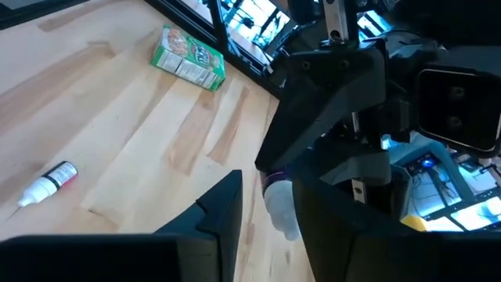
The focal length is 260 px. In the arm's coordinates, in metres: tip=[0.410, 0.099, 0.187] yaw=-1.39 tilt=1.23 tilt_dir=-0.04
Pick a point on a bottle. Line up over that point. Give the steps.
Bottle: at (277, 183)
Spot straight below the gripper: (265, 189)
Offset right in the picture ≈ 0.006 m
Offset up in the picture ≈ 0.005 m
Picture right, in the arm's axes = (cos(yaw), sin(yaw)) = (cos(-1.39), sin(-1.39)) = (0.180, -0.984)
Picture up, in the arm's axes = (-sin(yaw), cos(yaw)) = (0.984, 0.180)
Move = offset right * picture right + offset up * picture up = 0.006 * (0.180, -0.984) + 0.005 * (0.984, 0.180) = (0.006, -0.005) m
New position = tip + move = (0.410, 0.099) + (0.006, -0.005) = (0.416, 0.094) m
Length of the move = sqrt(0.006^2 + (-0.005)^2) = 0.008 m
Lined up before moving (within 0.02 m)? 0.008 < 0.02, so yes
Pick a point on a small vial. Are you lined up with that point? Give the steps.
Small vial: at (63, 172)
Spot straight below the gripper: (265, 189)
Offset right in the picture ≈ -0.103 m
Offset up in the picture ≈ 0.080 m
Picture right, in the arm's axes = (cos(yaw), sin(yaw)) = (cos(-1.39), sin(-1.39)) = (0.180, -0.984)
Picture up, in the arm's axes = (-sin(yaw), cos(yaw)) = (0.984, 0.180)
Move = offset right * picture right + offset up * picture up = -0.103 * (0.180, -0.984) + 0.080 * (0.984, 0.180) = (0.060, 0.116) m
New position = tip + move = (0.410, 0.099) + (0.060, 0.116) = (0.470, 0.215) m
Length of the move = sqrt(0.060^2 + 0.116^2) = 0.131 m
Lined up (within 0.02 m)? 0.131 >= 0.02, so no
